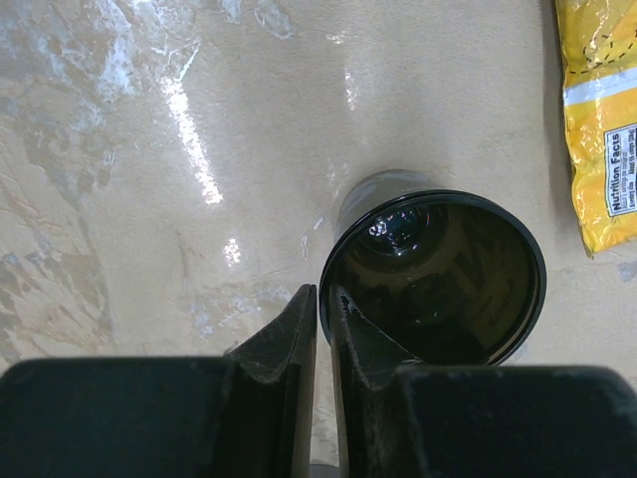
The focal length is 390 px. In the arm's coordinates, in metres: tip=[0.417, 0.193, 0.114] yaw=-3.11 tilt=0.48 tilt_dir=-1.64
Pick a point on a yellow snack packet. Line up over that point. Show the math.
Yellow snack packet: at (598, 29)
Spot straight below the gripper: (315, 209)
Error right in the picture ≈ 0.136 m
Error up in the picture ≈ 0.098 m
Picture right, in the arm's axes = (cos(yaw), sin(yaw)) = (cos(-3.11), sin(-3.11)) = (-1.000, -0.032)
Picture up, in the arm's axes = (-sin(yaw), cos(yaw)) = (0.032, -1.000)
Move = error right × picture right + error up × picture up = 0.136 × (-1.000, -0.032) + 0.098 × (0.032, -1.000) = (-0.133, -0.102) m
Goal = tip + move = (0.417, 0.193) + (-0.133, -0.102) = (0.284, 0.091) m
Distance to move = √((-0.133)² + (-0.102)²) = 0.168 m
Lined up before the move (within 0.02 m)? 0.168 ≥ 0.02, so no
